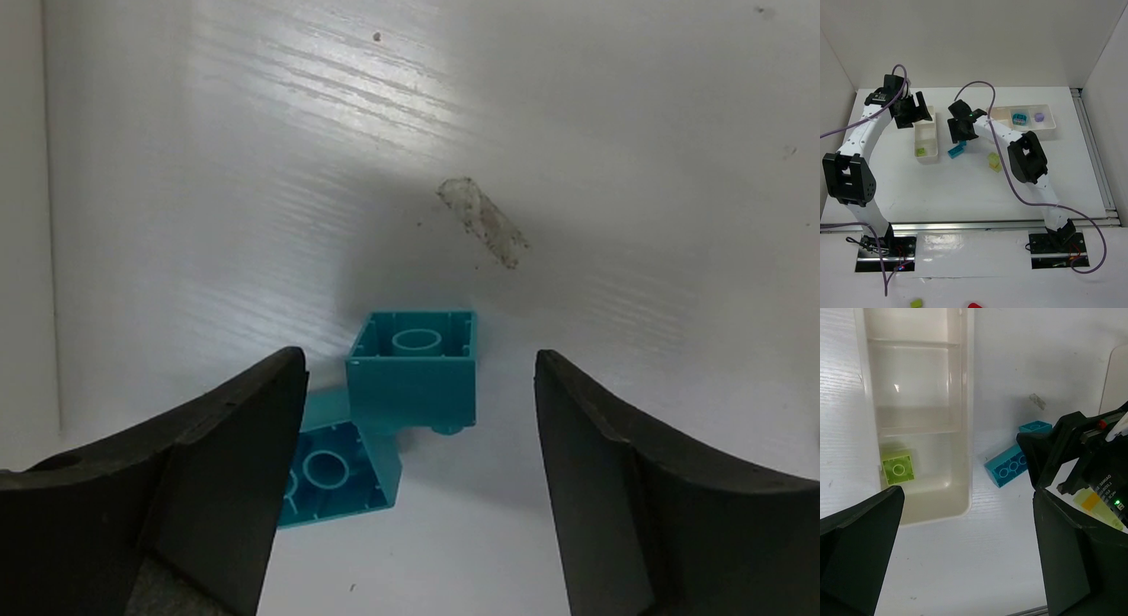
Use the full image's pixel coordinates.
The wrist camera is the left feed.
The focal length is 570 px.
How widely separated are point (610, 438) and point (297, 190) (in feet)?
0.353

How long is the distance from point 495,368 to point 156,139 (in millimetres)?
115

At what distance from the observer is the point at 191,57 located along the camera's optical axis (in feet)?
0.486

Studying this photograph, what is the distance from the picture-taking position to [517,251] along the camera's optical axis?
15.6 centimetres

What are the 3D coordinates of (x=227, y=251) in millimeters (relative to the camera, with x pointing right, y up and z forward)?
(-52, 16, 167)

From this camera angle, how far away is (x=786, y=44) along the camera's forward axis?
0.129 meters

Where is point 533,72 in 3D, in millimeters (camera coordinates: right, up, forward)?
(31, 59, 139)

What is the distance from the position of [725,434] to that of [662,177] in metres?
0.082

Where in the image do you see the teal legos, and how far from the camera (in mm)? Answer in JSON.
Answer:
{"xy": [410, 367], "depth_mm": 139}

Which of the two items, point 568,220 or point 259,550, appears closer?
point 259,550

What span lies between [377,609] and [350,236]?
13.9 centimetres

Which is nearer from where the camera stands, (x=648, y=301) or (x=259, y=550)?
(x=259, y=550)

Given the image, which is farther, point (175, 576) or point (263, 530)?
point (263, 530)

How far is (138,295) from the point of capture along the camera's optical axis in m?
0.175

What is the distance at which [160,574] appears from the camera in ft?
0.259

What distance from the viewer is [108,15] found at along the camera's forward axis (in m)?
0.147

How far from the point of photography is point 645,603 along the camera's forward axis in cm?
6.9

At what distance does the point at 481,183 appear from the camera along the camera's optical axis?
15.0 cm
